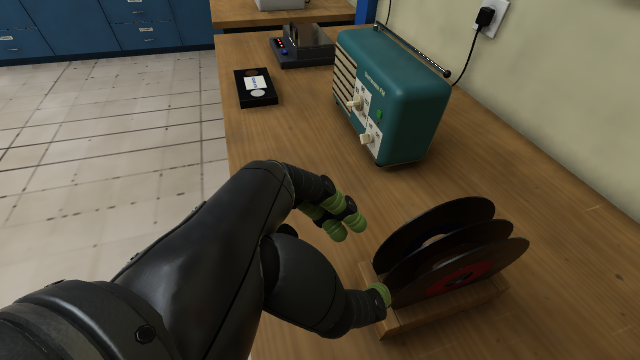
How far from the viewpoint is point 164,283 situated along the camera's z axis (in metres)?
0.069

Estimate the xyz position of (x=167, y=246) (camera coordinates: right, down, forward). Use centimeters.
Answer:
(-4.4, 1.9, 7.9)

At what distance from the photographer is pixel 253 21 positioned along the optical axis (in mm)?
1253

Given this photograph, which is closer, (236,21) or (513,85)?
(513,85)

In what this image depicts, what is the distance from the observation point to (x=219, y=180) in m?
1.743

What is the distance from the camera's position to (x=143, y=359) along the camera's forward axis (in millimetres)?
53

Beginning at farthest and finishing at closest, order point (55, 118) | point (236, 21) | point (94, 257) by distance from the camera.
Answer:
1. point (55, 118)
2. point (94, 257)
3. point (236, 21)

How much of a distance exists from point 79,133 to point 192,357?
266.0 centimetres

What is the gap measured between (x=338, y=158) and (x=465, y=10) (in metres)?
0.616

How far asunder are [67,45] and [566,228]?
3.929 meters

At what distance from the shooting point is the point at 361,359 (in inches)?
13.74

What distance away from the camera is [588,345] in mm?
369

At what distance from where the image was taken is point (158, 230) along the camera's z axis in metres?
1.476

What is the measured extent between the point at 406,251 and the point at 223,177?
5.227ft

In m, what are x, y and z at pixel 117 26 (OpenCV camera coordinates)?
(-2.009, -1.523, 2.695)

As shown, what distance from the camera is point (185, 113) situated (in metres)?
2.243

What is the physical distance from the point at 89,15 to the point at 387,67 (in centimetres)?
337.8

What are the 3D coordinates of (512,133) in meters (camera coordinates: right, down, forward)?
(0.496, -0.120, 0.700)

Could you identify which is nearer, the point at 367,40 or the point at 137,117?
the point at 367,40

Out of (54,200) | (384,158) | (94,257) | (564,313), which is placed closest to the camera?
(564,313)

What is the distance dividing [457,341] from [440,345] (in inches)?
0.99

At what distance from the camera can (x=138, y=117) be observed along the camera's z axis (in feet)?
7.162

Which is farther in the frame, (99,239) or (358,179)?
(99,239)
